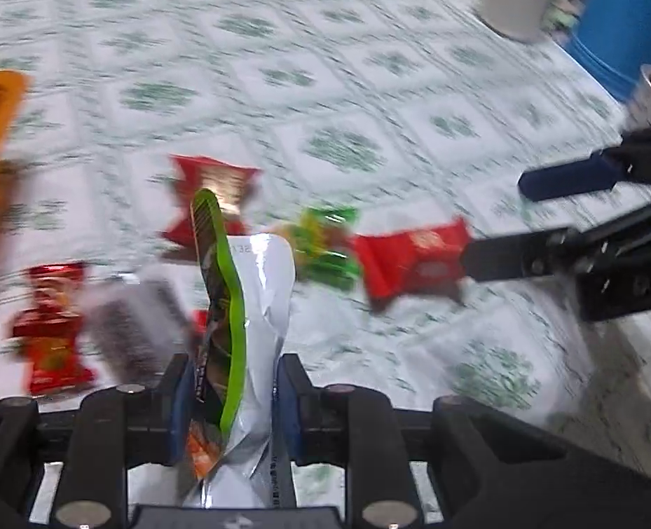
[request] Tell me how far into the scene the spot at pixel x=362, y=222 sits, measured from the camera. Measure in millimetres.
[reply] ~305 mm
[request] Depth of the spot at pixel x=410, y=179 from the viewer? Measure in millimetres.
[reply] ~336 mm
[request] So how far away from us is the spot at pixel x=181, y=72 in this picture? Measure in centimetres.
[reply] ~36.3 cm
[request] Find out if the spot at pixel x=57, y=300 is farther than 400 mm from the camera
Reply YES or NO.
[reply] NO
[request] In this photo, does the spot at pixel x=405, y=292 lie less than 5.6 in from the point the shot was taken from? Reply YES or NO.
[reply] NO
